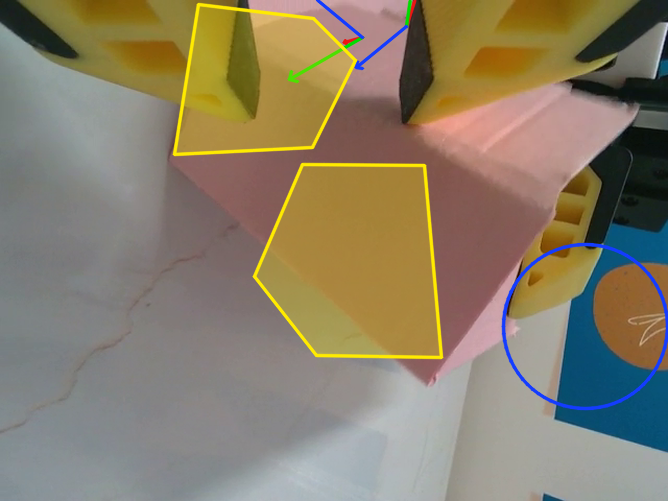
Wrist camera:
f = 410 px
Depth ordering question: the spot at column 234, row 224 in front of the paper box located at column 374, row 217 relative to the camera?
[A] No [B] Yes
A
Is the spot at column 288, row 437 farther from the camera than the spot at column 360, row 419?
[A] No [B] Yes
A
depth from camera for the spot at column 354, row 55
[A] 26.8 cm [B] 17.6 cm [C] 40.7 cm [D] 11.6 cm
D
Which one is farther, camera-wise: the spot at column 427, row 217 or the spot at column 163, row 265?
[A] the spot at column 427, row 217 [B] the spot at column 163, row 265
B
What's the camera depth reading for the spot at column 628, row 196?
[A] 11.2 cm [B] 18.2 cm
B
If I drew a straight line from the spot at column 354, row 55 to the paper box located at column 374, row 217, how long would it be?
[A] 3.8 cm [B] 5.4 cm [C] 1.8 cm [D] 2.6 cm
B
